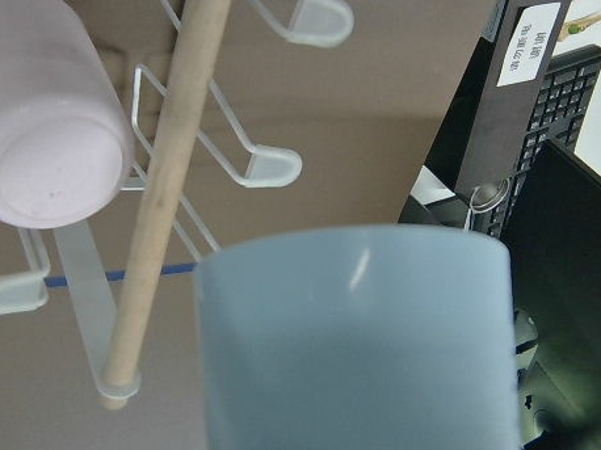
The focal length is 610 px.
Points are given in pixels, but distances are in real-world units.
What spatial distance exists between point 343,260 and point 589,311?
20.04 inches

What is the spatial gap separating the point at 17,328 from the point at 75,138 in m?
0.310

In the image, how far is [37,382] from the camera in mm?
510

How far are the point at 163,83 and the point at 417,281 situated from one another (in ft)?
1.039

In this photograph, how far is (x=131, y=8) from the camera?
13.58 inches

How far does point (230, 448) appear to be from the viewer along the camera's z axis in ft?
0.366

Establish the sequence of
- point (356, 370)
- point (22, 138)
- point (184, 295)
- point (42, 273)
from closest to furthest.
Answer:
1. point (356, 370)
2. point (22, 138)
3. point (42, 273)
4. point (184, 295)

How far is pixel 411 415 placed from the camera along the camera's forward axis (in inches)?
4.02

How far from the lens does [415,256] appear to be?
10.5cm

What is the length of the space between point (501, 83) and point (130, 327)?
45.5 centimetres

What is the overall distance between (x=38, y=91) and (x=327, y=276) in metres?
0.142

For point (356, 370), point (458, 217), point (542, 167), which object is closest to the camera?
point (356, 370)

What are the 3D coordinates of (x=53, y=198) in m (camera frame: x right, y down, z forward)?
(-0.088, -0.009, 0.218)

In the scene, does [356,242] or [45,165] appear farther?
[45,165]

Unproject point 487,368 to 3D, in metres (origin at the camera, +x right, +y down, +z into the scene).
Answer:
(0.034, 0.026, 0.112)

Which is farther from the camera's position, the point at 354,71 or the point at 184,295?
the point at 184,295

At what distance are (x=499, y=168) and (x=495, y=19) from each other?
0.602 ft

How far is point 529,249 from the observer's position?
59.7cm

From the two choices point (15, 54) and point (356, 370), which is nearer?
point (356, 370)

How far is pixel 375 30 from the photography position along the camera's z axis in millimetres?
432

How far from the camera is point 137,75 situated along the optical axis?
371 mm

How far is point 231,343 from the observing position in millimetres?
111

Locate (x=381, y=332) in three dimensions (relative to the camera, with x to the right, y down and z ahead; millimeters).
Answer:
(13, 18, 102)
